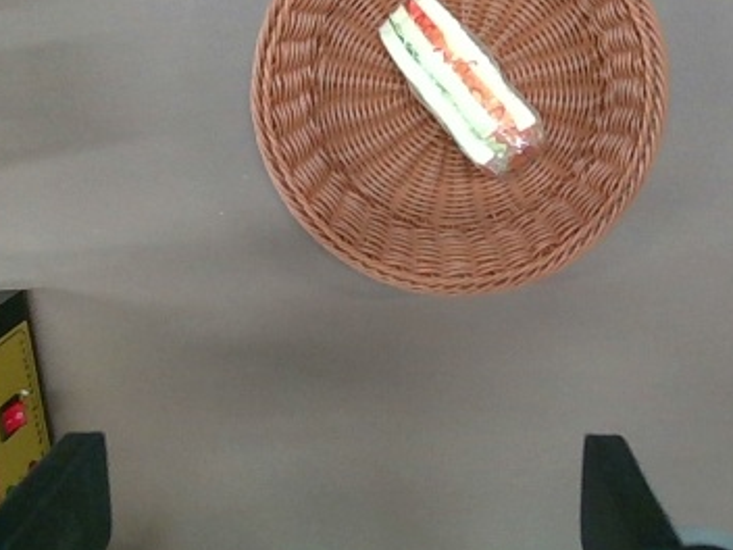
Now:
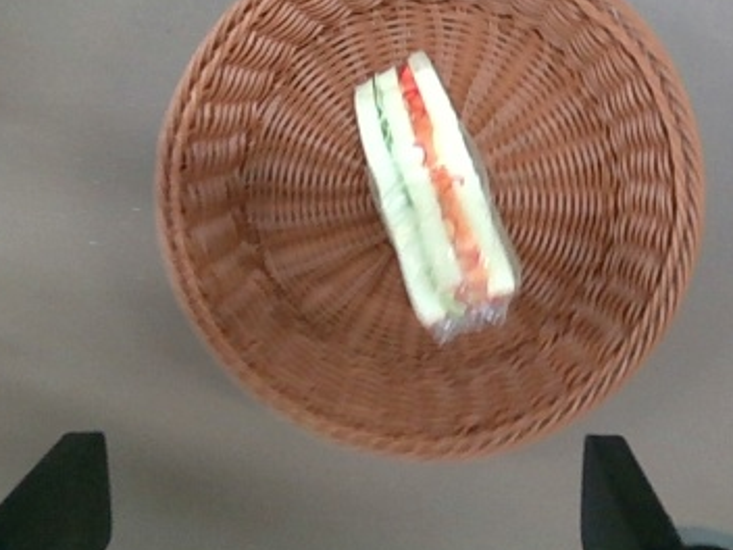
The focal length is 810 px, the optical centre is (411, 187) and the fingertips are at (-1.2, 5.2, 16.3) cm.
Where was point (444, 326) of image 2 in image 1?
[495, 162]
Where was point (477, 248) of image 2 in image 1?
[501, 103]
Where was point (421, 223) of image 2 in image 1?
[457, 101]
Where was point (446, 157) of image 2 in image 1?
[459, 50]
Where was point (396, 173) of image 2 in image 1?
[428, 75]
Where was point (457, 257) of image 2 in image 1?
[489, 113]
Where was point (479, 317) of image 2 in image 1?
[517, 148]
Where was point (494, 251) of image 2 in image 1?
[513, 101]
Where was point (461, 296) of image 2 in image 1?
[500, 137]
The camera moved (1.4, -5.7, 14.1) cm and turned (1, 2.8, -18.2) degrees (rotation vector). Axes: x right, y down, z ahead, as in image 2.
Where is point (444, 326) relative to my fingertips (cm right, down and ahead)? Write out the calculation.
Same point in image 1: (495, 162)
Lens distortion: small
Corrected for the turn = (495, 162) rotated by (-1, -2.8, 18.2) degrees = (457, 197)
Parallax in y = 197 - 326 = -129 px
Pixels from centre = 197 - 187 = 10 px
Depth = (focal length * move down - pixels from centre * move ahead) / parallax = (810 * (-5.7) - 10 * 14.1) / (-129) = (-4617 - 141) / (-129) = -4758 / (-129) = 36.9 cm
Right of the camera = (x - centre x) * depth / focal length = (444 - 411) * 36.9 / 810 = 1.5 cm
Down from the camera = (y - centre y) * depth / focal length = (326 - 187) * 36.9 / 810 = 6.3 cm
From the fingertips = (right, down, depth) - fingertips = (1.5, 6.3, 36.9) - (-1.2, 5.2, 16.3) = (2.7, 1.1, 20.6) cm
Between the fingers? no
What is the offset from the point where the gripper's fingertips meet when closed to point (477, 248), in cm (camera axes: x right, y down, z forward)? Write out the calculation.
Same point in image 1: (501, 103)
Lens distortion: small
Corrected for the turn = (501, 103) rotated by (-1, -2.8, 18.2) degrees = (481, 143)
Parallax in y = 143 - 248 = -105 px
Pixels from centre = 143 - 187 = -44 px
Depth = (focal length * move down - pixels from centre * move ahead) / parallax = (810 * (-5.7) - (-44) * 14.1) / (-105) = (-4617 - (-620.4)) / (-105) = -3996.6 / (-105) = 38.1 cm
Right of the camera = (x - centre x) * depth / focal length = (477 - 411) * 38.1 / 810 = 3.1 cm
Down from the camera = (y - centre y) * depth / focal length = (248 - 187) * 38.1 / 810 = 2.9 cm
From the fingertips = (right, down, depth) - fingertips = (3.1, 2.9, 38.1) - (-1.2, 5.2, 16.3) = (4.3, -2.3, 21.8) cm
Between the fingers? no
